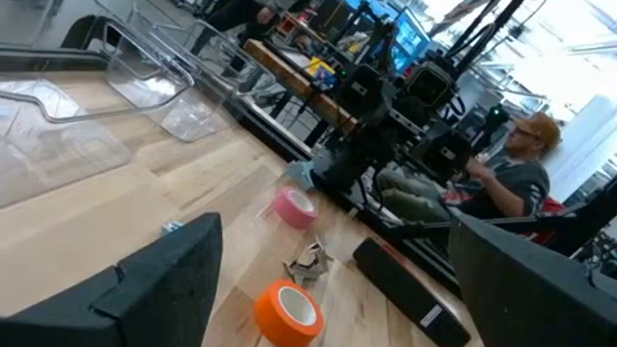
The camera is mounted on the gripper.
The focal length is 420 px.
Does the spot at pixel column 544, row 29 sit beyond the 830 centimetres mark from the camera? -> No
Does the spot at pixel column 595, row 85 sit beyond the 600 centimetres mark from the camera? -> No
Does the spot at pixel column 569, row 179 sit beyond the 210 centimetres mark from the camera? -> Yes
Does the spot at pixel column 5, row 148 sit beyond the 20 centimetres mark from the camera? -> Yes
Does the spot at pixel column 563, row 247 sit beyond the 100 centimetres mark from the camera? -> No
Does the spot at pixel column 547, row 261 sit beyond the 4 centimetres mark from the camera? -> Yes
